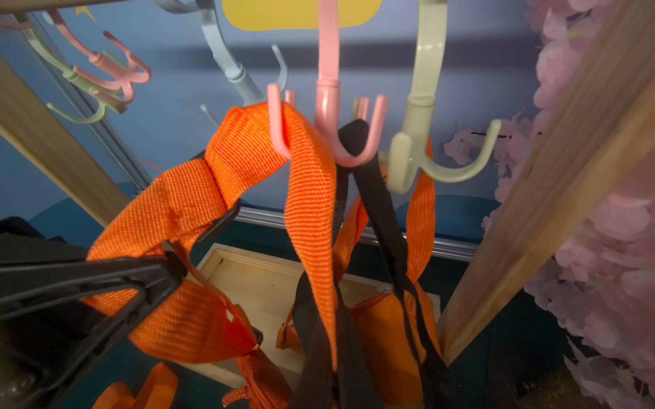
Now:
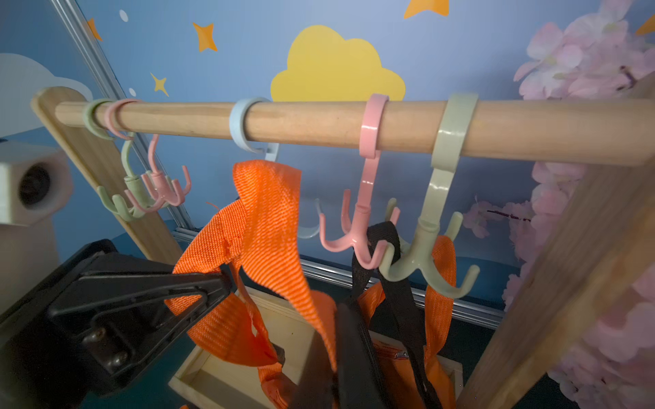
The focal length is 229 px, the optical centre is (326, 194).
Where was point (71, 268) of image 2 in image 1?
moved
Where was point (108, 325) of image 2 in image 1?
moved
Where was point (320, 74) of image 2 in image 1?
out of view
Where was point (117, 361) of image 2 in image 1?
moved
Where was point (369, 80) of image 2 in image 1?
out of view
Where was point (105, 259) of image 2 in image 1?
moved
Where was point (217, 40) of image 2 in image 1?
out of view
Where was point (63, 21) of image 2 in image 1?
out of view
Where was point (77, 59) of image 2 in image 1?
out of view
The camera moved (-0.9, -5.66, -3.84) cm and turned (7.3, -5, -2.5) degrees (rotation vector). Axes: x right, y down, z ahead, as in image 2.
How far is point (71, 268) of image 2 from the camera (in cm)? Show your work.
Same point in image 1: it moved, so can't triangulate
Depth: about 14.5 cm
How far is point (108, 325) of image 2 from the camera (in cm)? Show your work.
Same point in image 1: it moved, so can't triangulate
Depth: about 13.4 cm
